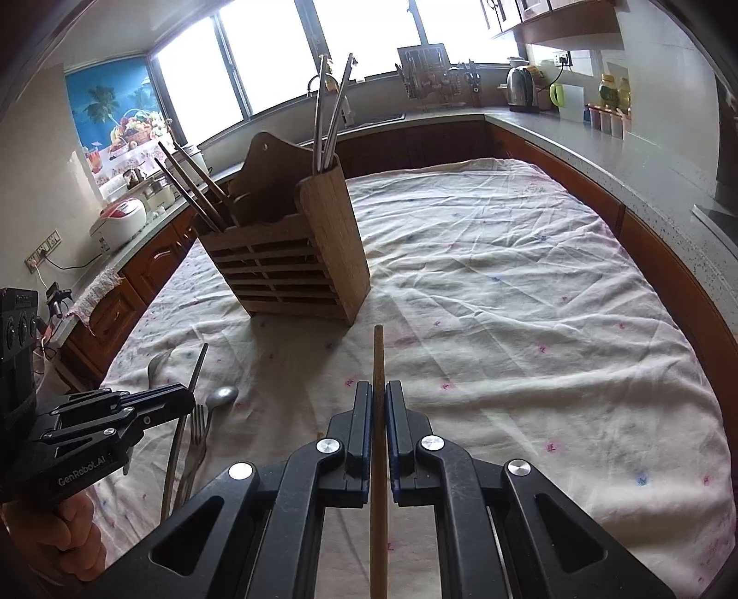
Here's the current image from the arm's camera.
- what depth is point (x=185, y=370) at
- 27.8 centimetres
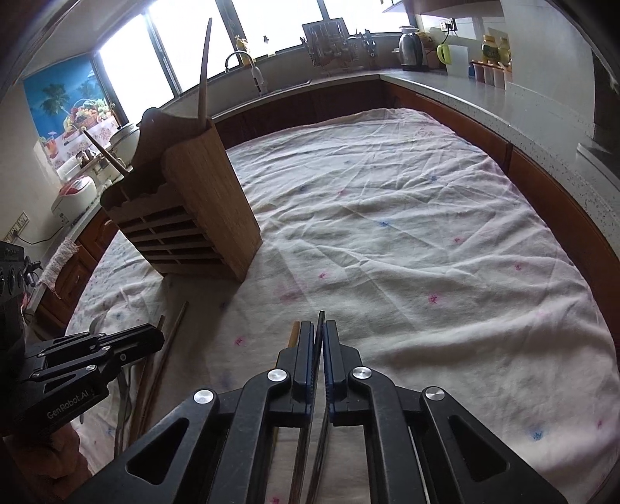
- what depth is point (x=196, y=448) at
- 4.3 centimetres
